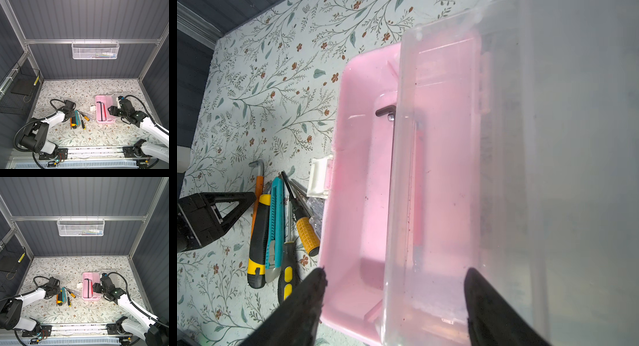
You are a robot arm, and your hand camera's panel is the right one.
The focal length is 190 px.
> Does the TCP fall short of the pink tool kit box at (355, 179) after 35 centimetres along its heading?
No.
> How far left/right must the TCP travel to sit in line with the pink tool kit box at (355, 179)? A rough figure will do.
5 centimetres to the left, roughly.
